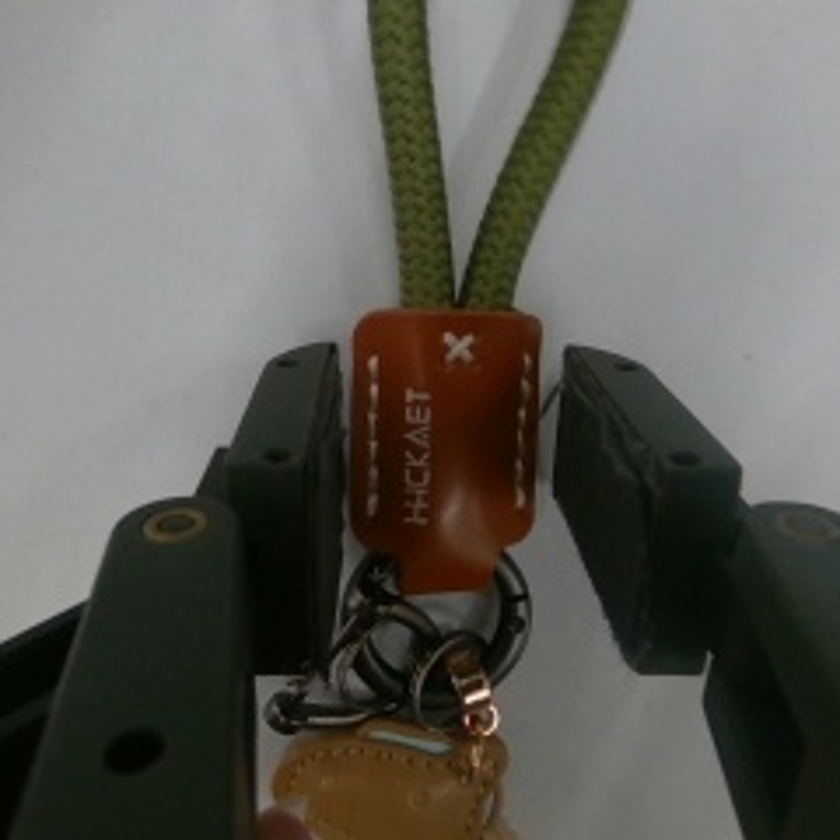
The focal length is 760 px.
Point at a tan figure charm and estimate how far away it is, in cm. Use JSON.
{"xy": [393, 782], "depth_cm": 10.1}
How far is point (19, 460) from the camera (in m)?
0.11
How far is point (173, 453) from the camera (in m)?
0.11
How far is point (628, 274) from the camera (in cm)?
11.1
